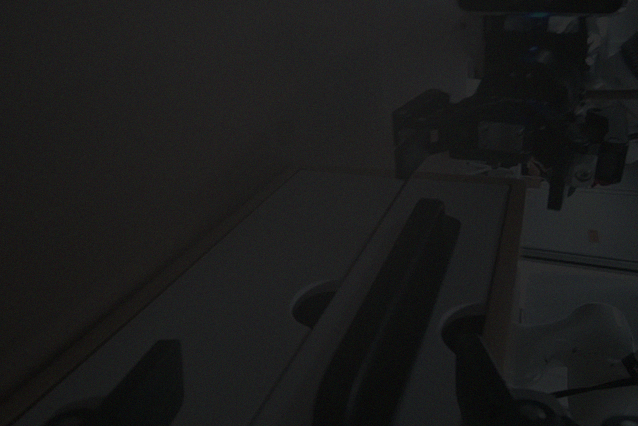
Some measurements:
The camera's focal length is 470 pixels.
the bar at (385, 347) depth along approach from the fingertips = 1.4 in
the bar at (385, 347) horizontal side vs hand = right
